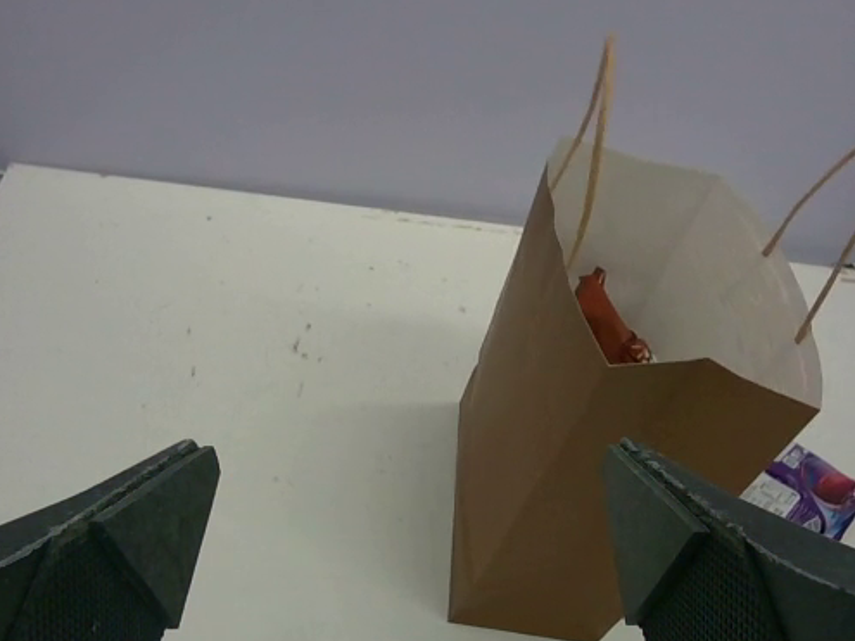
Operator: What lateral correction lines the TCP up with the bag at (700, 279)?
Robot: 18.1 cm right
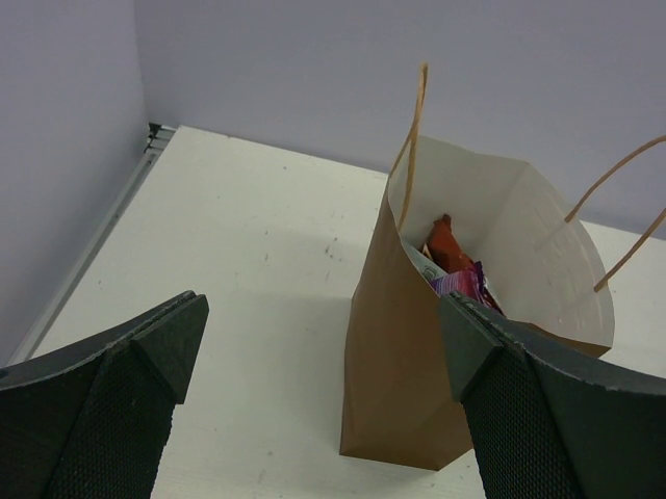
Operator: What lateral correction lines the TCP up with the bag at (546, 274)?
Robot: 19.2 cm right
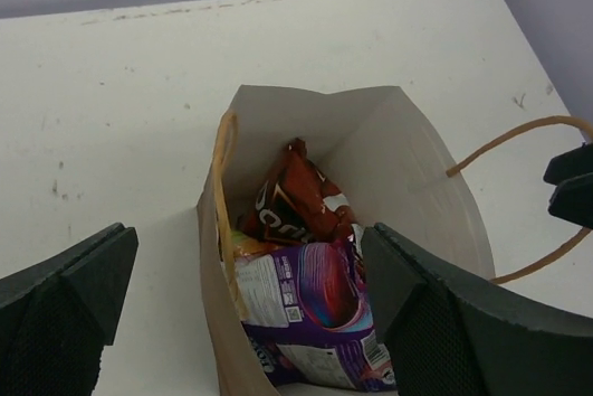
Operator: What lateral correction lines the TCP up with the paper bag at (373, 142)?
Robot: 9.3 cm right
